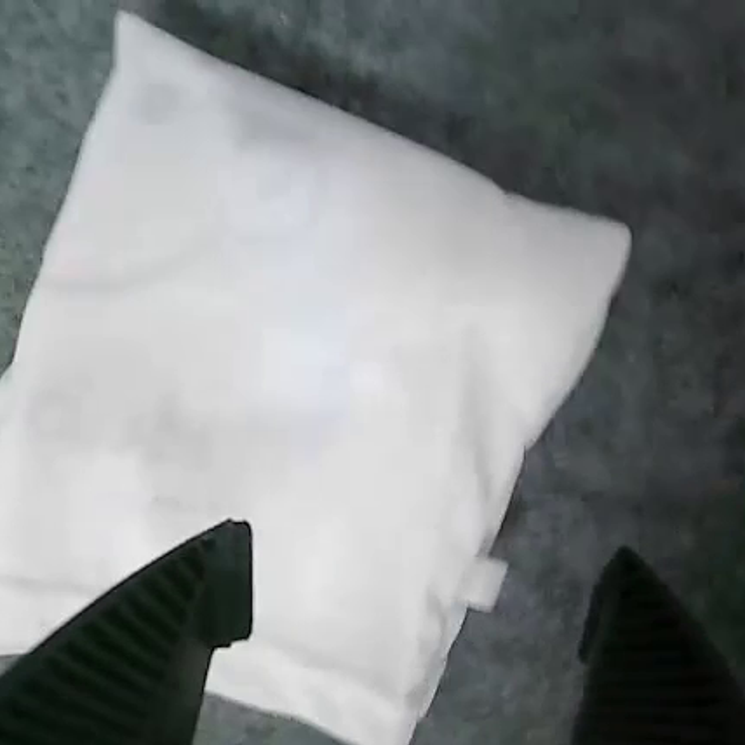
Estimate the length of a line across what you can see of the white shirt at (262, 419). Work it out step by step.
True span ≈ 15.6 cm
Opposite edges: (21, 322), (504, 516)
Apparent span = sqrt((504 - 21)^2 + (516 - 322)^2) = 521 px
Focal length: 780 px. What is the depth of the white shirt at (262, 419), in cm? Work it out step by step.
Distance from the camera = focal length * true span / apparent span = 780 * 15.6 / 521 = 23.4 cm
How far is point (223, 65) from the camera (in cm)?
21.3
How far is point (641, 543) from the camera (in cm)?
23.7
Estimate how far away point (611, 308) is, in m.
0.22
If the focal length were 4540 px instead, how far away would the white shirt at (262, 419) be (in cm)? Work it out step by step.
Distance from the camera = focal length * true span / apparent span = 4540 * 15.6 / 521 = 135.9 cm
